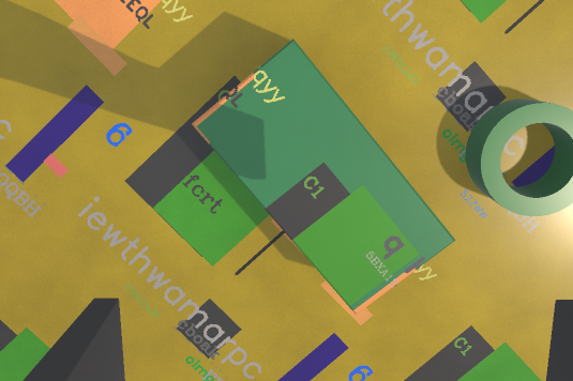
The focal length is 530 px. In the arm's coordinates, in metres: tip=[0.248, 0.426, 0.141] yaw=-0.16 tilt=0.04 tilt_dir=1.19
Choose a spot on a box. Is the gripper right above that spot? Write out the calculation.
Box: at (323, 178)
Where the gripper would land: (314, 218)
Gap right in the picture ≈ 0.005 m
Gap up in the picture ≈ 0.016 m
Picture right, in the arm's axes = (cos(yaw), sin(yaw)) = (cos(-0.16), sin(-0.16)) = (0.987, -0.159)
Picture up, in the arm's axes = (-sin(yaw), cos(yaw)) = (0.159, 0.987)
Move = gap right × picture right + gap up × picture up = 0.005 × (0.987, -0.159) + 0.016 × (0.159, 0.987) = (0.007, 0.015) m
New position = tip + move = (0.248, 0.426) + (0.007, 0.015) = (0.255, 0.441) m
Length of the move = √(0.007² + 0.015²) = 0.017 m
Lined up (within 0.02 m)? 0.017 < 0.02, so yes
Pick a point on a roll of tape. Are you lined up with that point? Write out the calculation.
Roll of tape: at (563, 166)
Where the gripper would land: (314, 218)
Gap right in the picture ≈ 0.110 m
Gap up in the picture ≈ 0.015 m
Picture right, in the arm's axes = (cos(yaw), sin(yaw)) = (cos(-0.16), sin(-0.16)) = (0.987, -0.159)
Picture up, in the arm's axes = (-sin(yaw), cos(yaw)) = (0.159, 0.987)
Move = gap right × picture right + gap up × picture up = 0.110 × (0.987, -0.159) + 0.015 × (0.159, 0.987) = (0.111, -0.003) m
New position = tip + move = (0.248, 0.426) + (0.111, -0.003) = (0.359, 0.423) m
Length of the move = √(0.111² + (-0.003)²) = 0.111 m
Lined up (within 0.02 m)? 0.111 ≥ 0.02, so no
